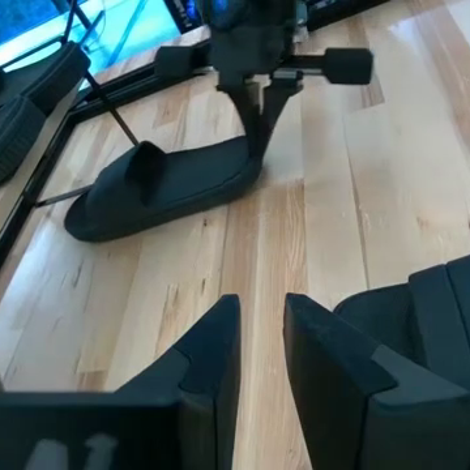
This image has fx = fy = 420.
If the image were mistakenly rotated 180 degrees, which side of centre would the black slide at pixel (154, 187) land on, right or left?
right
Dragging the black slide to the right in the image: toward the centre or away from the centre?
toward the centre
